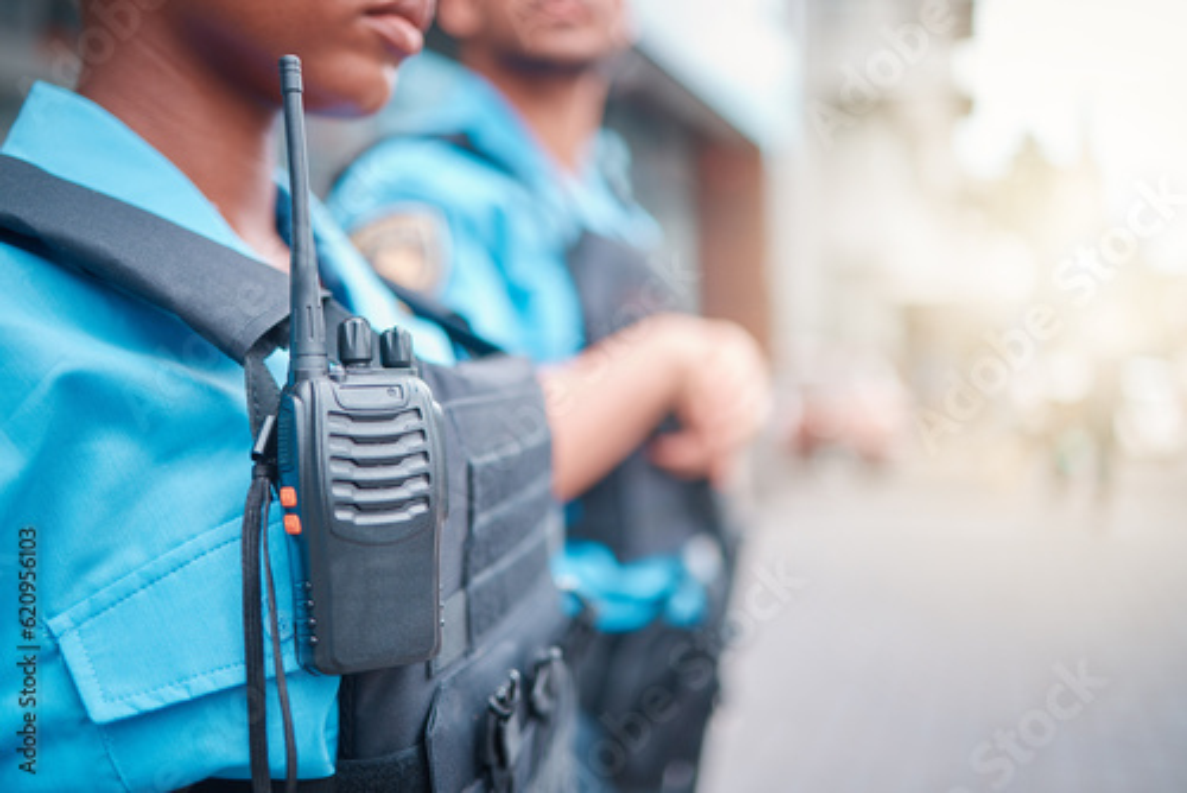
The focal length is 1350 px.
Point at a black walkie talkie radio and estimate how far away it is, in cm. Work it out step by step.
Position in the image: (354, 468)
Endpoints: (297, 60), (383, 663)
Size in the image = √((383 - 297)² + (663 - 60)²) = 609 px
Actual size ≈ 23.3 cm
Distance from the camera = focal length · actual size / size in the image = 1350 · 23.3 / 609 = 51.7 cm
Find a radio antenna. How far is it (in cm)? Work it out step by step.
Position in the image: (302, 238)
Endpoints: (290, 55), (309, 378)
Size in the image = √((309 - 290)² + (378 - 55)²) = 324 px
Actual size ≈ 12.6 cm
Distance from the camera = focal length · actual size / size in the image = 1350 · 12.6 / 324 = 52.5 cm
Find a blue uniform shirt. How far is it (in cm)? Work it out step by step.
Position in the image: (513, 259)
Endpoints: (423, 55), (670, 620)
Size in the image = √((670 - 423)² + (620 - 55)²) = 617 px
Actual size ≈ 39.8 cm
Distance from the camera = focal length · actual size / size in the image = 1350 · 39.8 / 617 = 87.1 cm
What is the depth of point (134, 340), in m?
0.53
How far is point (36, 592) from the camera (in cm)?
50.7
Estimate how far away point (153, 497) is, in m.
0.52
